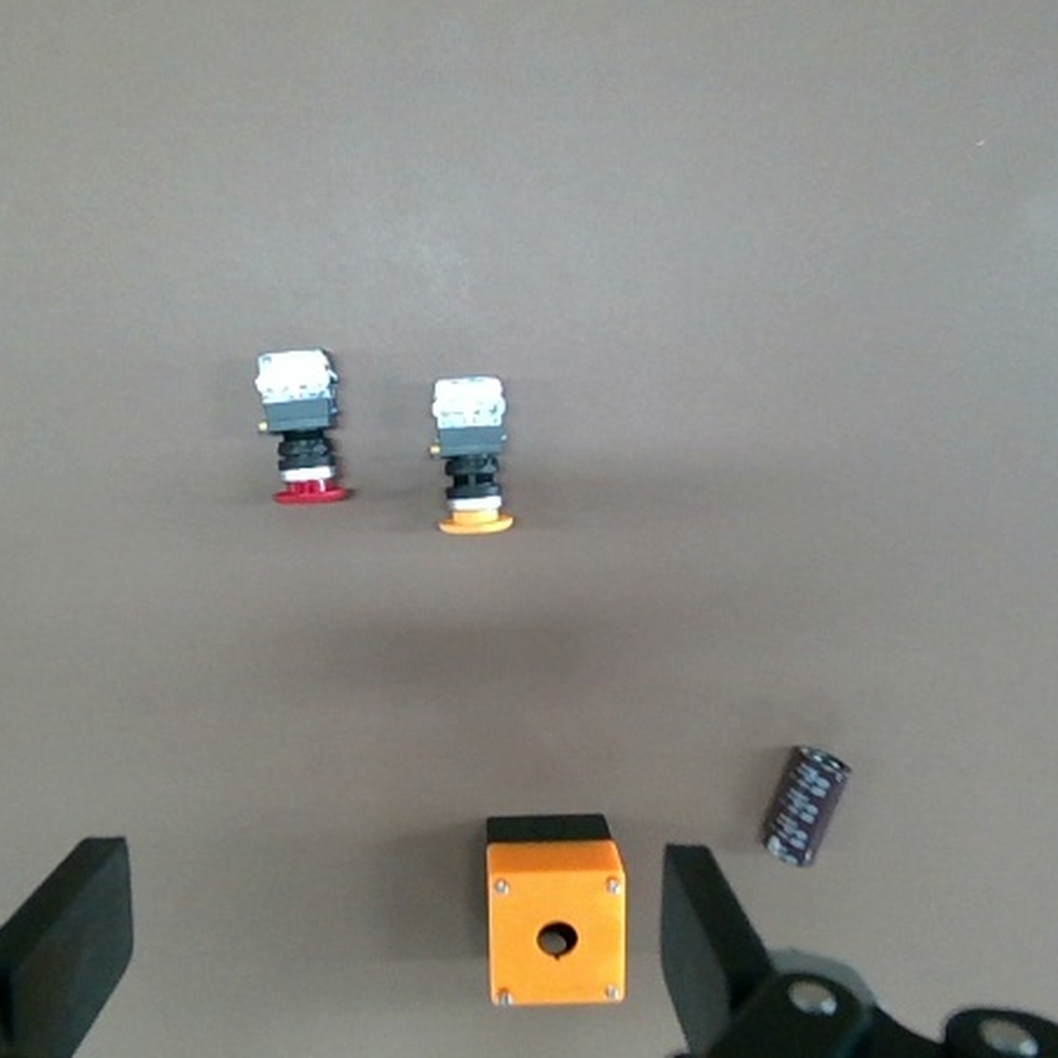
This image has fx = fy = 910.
- i wonder if the orange box is wider than 4 centimeters
Answer in JSON.
- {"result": true}
- What depth would a depth sensor at the camera report for the orange box? (in centimetres) Answer in JSON.
- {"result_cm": 47.8}
- Looking at the picture, what's the actual width of the small dark cylinder? (in centimetres) Answer in JSON.
- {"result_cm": 3.5}
- please estimate depth for the small dark cylinder
(in centimetres) Answer in JSON.
- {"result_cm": 51.3}
- Sanity check: how long is the small dark cylinder really? (in centimetres) Answer in JSON.
- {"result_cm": 6.6}
